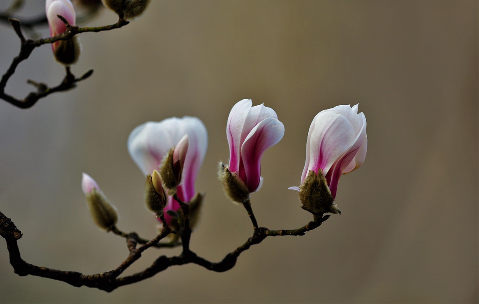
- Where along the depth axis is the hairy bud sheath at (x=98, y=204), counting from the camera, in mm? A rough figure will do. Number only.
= 397
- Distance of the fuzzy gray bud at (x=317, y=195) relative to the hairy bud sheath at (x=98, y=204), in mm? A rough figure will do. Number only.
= 170
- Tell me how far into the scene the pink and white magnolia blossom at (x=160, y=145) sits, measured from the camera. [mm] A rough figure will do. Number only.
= 395
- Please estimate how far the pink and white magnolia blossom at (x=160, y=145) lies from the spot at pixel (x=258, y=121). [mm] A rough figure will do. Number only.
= 95
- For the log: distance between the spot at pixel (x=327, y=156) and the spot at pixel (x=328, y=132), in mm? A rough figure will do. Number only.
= 15
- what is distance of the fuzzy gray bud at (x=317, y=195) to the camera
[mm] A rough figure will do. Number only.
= 314
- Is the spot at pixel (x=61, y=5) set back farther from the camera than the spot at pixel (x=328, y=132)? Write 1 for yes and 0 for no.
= 1
